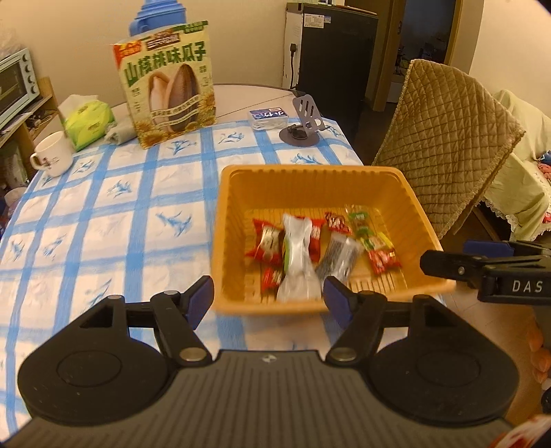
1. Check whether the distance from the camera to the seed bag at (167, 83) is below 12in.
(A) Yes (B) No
B
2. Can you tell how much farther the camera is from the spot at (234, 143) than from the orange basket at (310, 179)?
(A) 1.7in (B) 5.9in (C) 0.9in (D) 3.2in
B
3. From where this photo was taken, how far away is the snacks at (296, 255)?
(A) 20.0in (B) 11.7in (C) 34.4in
B
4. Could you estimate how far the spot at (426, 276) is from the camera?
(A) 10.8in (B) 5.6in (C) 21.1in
A
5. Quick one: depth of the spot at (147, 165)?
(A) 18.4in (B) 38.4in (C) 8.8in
A
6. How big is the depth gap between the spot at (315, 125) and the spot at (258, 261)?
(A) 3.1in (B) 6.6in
B
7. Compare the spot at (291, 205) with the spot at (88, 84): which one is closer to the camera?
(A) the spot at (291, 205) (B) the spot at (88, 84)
A
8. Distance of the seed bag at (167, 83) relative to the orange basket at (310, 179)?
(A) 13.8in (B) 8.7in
A
